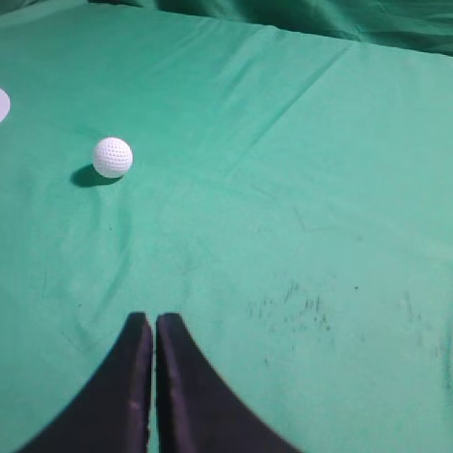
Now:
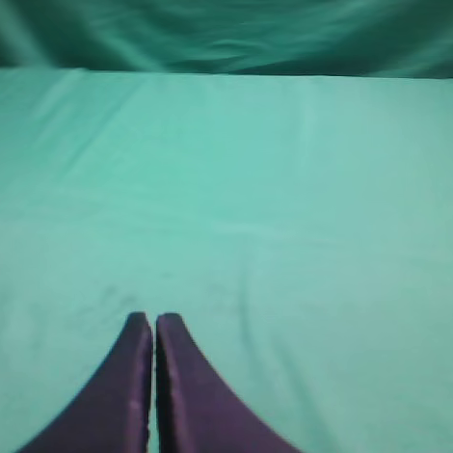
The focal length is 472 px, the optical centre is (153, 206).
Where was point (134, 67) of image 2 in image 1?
[331, 32]
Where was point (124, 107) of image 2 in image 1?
[321, 79]
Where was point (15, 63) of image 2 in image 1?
[207, 11]
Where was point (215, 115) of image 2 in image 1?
[429, 105]
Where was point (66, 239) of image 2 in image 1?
[249, 218]
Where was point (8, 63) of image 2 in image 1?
[199, 10]
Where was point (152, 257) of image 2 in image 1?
[341, 260]
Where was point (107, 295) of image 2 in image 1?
[289, 289]
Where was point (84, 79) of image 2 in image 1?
[277, 39]
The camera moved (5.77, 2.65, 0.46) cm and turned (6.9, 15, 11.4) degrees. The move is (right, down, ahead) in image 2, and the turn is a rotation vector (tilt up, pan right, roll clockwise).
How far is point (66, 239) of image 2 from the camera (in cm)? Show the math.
Match in image 1: (249, 218)
Lens distortion: small
With the camera's turn undone = (249, 218) rotated by (-6.9, -15, -11.4) degrees = (131, 268)
Disparity in x = 131 − 66 = 65 px
Pixels from centre = 131 − 153 = -22 px
Depth = (focal length × move right − pixels from centre × move ahead) ÷ disparity = (472 × 5.77 − (-22) × 0.46) ÷ 65 = (2723.44 − (-10.12)) ÷ 65 = 2733.56 ÷ 65 = 42.1 cm
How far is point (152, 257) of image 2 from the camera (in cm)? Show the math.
Match in image 1: (341, 260)
Lens distortion: small
With the camera's turn undone = (341, 260) rotated by (-6.9, -15, -11.4) degrees = (223, 288)
Disparity in x = 223 − 152 = 71 px
Pixels from centre = 223 − 153 = 70 px
Depth = (focal length × move right − pixels from centre × move ahead) ÷ disparity = (472 × 5.77 − 70 × 0.46) ÷ 71 = (2723.44 − 32.2) ÷ 71 = 2691.24 ÷ 71 = 37.9 cm
